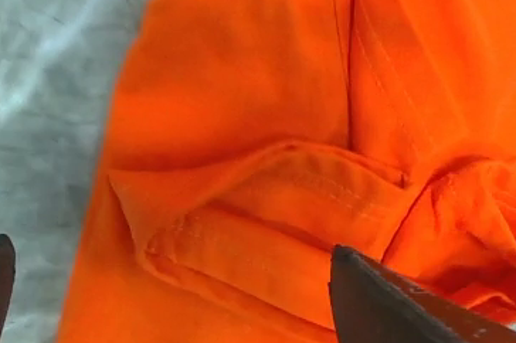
What is the depth gap between the gripper fingertips and the orange cloth at column 379, row 23, along the approach direction only?
(A) 47 mm
(B) 86 mm
-> B
sideways move needed to align with the orange cloth at column 379, row 23?
(A) 70 mm right
(B) 70 mm left
-> A
